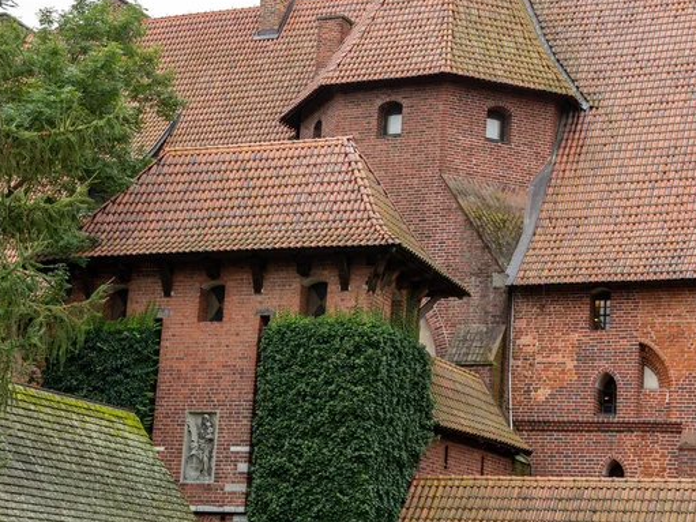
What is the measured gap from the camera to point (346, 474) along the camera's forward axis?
25.4m

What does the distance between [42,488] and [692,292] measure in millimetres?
13471

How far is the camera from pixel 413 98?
33405 mm

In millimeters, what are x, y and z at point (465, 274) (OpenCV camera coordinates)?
(2129, 248, 32366)

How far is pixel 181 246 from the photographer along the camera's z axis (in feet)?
88.0

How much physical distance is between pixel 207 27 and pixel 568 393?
1447 cm

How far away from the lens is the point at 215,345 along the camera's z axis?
1060 inches

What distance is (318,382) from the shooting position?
25.8 meters

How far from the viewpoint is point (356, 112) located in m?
33.8

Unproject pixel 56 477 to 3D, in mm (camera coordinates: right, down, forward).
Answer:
(-3726, 2768, 22778)

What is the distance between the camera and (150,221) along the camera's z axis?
27.5 meters

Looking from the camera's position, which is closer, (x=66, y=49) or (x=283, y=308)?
(x=283, y=308)

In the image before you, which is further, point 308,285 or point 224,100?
point 224,100

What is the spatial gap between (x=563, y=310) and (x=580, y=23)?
6.81 meters

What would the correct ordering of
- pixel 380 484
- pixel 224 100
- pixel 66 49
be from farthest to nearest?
pixel 224 100
pixel 66 49
pixel 380 484

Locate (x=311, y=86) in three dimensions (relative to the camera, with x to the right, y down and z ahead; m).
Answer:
(-0.71, -3.38, 34.51)

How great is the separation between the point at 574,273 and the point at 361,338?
7084 mm

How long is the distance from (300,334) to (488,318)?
6929 mm

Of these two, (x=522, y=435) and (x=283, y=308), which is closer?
(x=283, y=308)

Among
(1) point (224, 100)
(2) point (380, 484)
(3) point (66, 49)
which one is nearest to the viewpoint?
(2) point (380, 484)

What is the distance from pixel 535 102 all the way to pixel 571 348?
16.5 ft

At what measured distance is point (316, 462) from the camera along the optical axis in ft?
83.8

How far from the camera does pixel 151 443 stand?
26.5m
